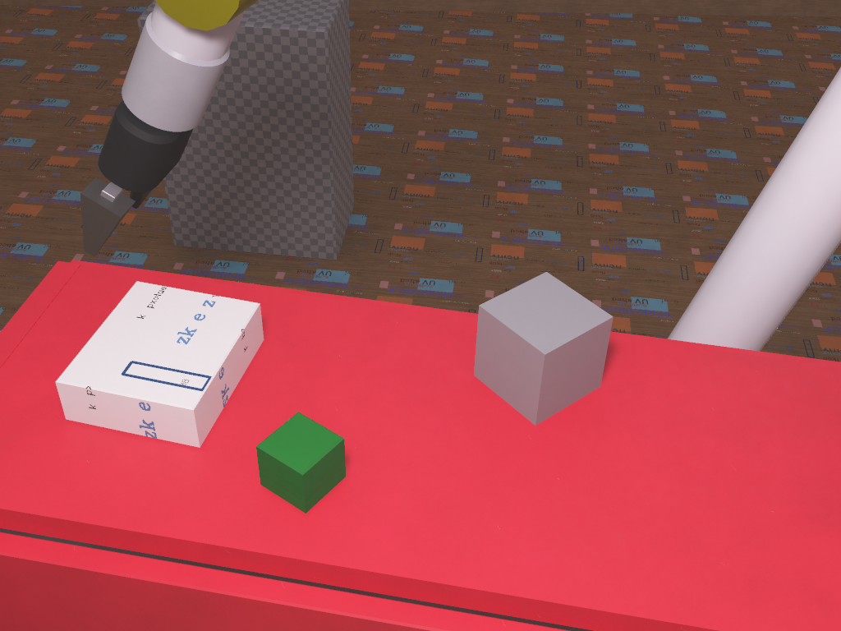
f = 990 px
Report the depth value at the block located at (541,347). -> 47.5 cm
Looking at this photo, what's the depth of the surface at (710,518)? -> 45.6 cm
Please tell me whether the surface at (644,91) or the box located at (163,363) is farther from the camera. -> the surface at (644,91)
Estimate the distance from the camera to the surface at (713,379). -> 53.0 cm
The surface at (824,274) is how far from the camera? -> 246.1 cm
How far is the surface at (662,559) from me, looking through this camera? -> 43.8 cm
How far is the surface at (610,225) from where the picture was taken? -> 261.4 cm
